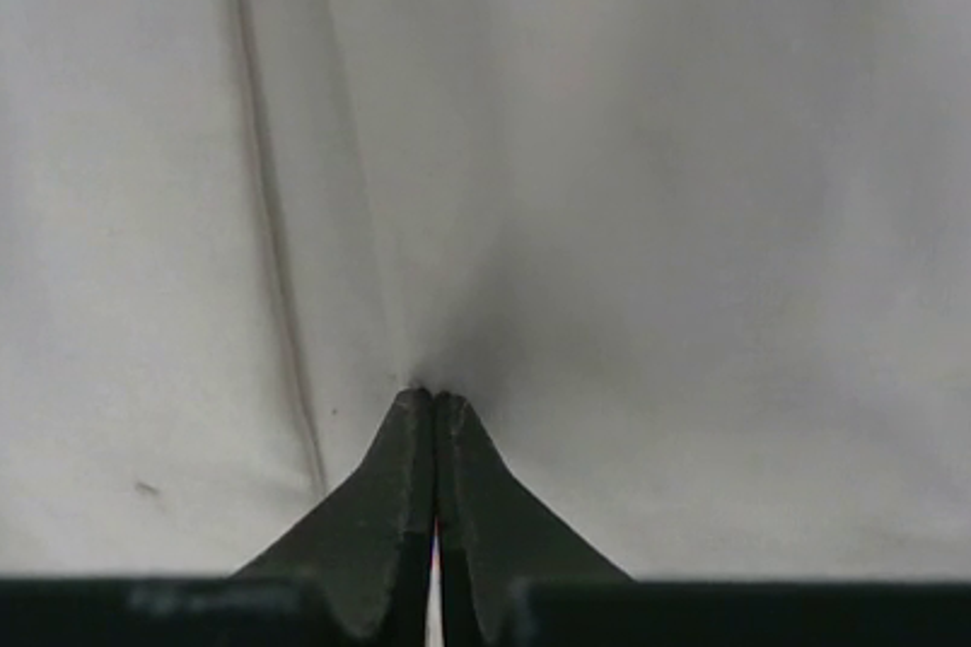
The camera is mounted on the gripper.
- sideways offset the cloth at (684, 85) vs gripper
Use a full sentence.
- For the fingers to line up with the cloth at (684, 85), the hand should shift 3.3 cm right.
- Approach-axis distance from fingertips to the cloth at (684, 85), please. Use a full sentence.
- Projected onto the approach axis, the distance from the fingertips to the cloth at (684, 85) comes to 1.7 cm.
